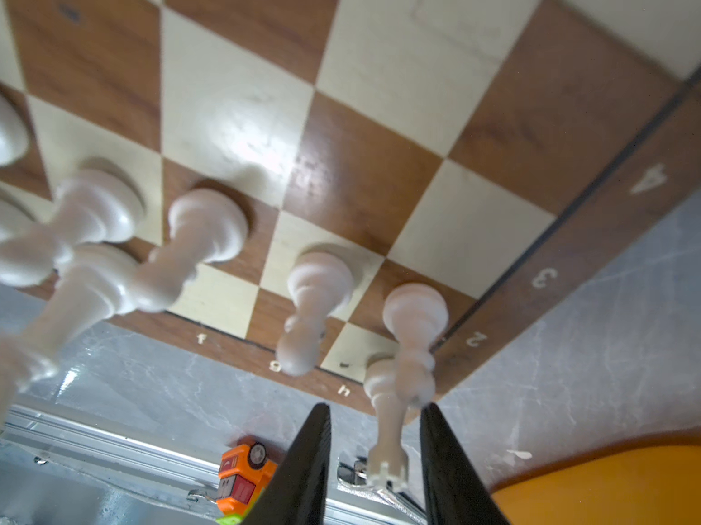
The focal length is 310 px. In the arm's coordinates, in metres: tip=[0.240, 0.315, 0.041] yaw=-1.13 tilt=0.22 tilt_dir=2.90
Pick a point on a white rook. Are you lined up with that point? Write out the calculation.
White rook: pixel (387, 433)
Where the gripper would land: (376, 383)
Offset right in the image ~ 0.005 m
Offset up in the image ~ 0.014 m (measured in the arm's xy plane; from this camera angle, the point appears below the landing spot)
Image right, in the arm's axes = (cos(yaw), sin(yaw)) = (cos(-1.13), sin(-1.13)) = (0.427, -0.904)
Image up, in the arm's axes = (-sin(yaw), cos(yaw)) = (0.904, 0.427)
Move = offset right * image right + offset up * image up = 0.005 * (0.427, -0.904) + 0.014 * (0.904, 0.427) = (0.015, 0.001) m
Target = tip + move = (0.240, 0.315) + (0.015, 0.001) = (0.255, 0.316) m
Distance to move = sqrt(0.015**2 + 0.001**2) = 0.015 m
Lined up (within 0.02 m)? 0.015 < 0.02, so yes
